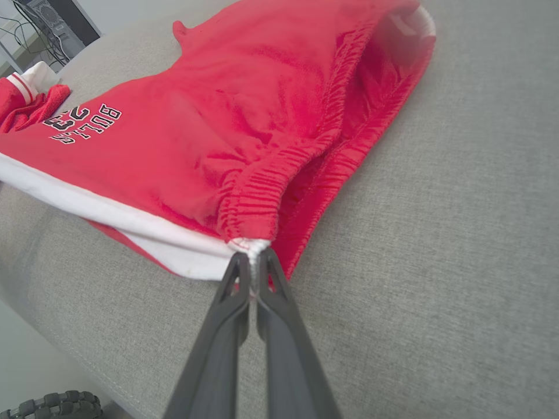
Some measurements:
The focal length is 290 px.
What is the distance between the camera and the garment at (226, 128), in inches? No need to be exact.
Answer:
Roughly 8in
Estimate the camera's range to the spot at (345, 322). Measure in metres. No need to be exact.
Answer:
Roughly 0.14m
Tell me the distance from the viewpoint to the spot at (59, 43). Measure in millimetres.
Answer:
Roughly 1299mm
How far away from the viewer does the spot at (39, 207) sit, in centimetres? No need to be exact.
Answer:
Roughly 28cm
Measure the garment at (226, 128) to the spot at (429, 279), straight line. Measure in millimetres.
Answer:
Roughly 145mm
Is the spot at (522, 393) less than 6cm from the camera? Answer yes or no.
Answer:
No
